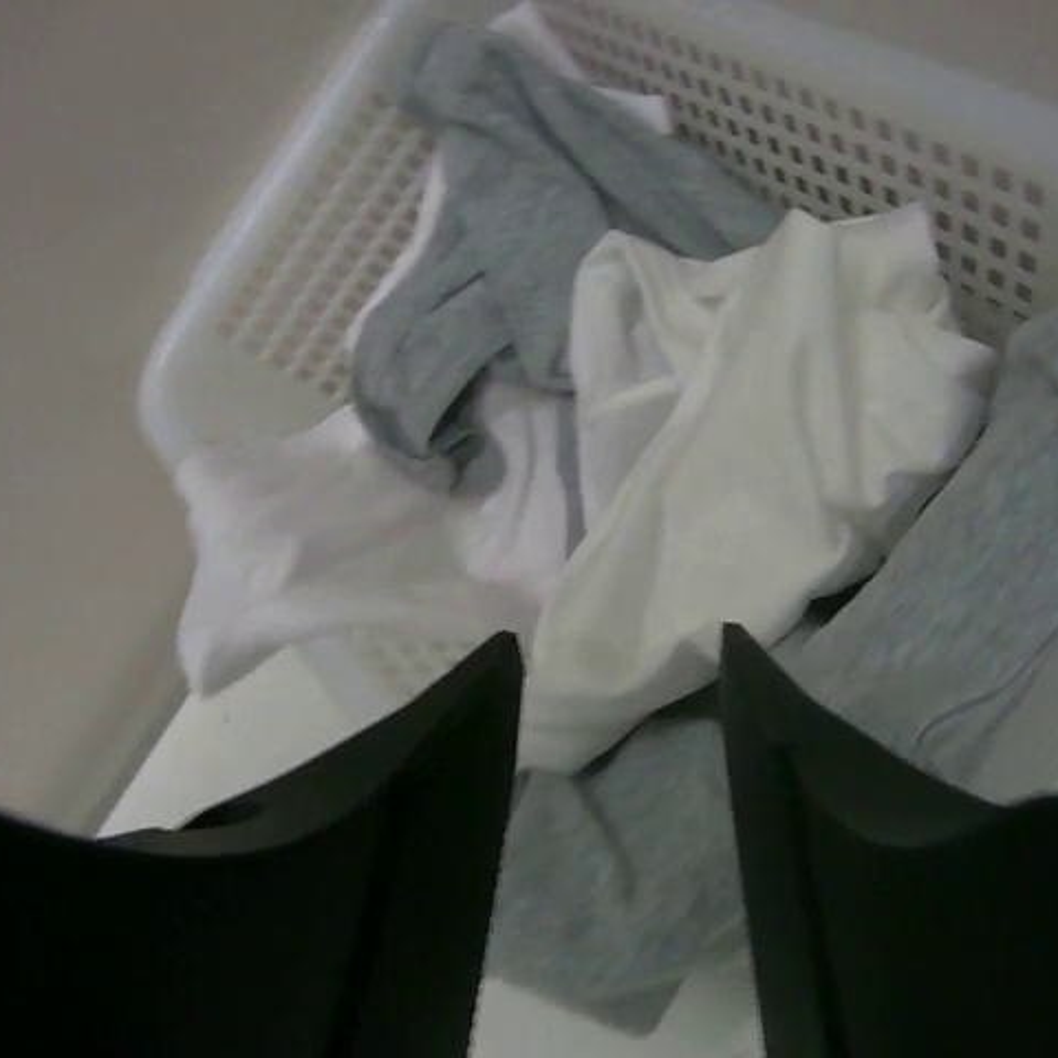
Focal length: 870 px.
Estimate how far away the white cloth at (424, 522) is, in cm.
33.2
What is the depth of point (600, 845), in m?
0.242
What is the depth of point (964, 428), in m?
0.240
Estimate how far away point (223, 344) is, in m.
0.384
